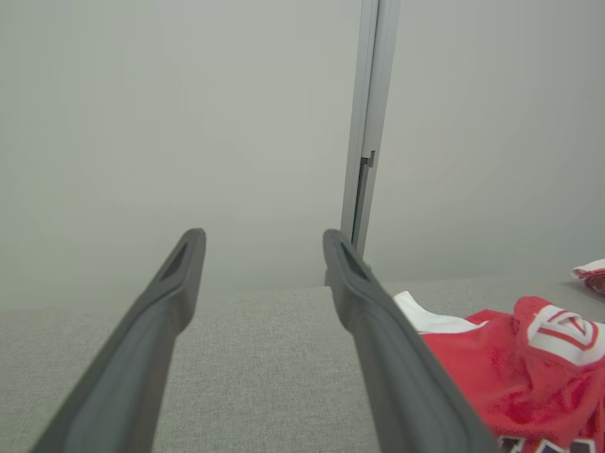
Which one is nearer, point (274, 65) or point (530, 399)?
point (530, 399)

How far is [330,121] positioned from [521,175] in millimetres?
462

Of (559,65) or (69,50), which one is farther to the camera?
(559,65)

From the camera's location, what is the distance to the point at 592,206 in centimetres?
79.4

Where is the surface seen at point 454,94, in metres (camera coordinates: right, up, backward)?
(0.296, 0.259, -0.618)

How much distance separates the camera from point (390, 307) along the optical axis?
0.074 meters

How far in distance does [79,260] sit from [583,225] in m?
1.185

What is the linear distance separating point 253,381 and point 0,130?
61.4 centimetres

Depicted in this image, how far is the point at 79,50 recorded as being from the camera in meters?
0.462

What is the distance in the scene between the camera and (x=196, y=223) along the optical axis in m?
0.612

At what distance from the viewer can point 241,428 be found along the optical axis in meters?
0.225

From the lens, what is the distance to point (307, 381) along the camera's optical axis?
26.8cm

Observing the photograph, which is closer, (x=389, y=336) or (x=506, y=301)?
(x=389, y=336)

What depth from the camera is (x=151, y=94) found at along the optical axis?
51.0 cm

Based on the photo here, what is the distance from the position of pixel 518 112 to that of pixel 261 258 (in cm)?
61.6

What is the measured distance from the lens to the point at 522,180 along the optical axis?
72.6 centimetres

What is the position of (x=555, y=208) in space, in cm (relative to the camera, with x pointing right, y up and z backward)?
(60.2, 4.3, -77.5)
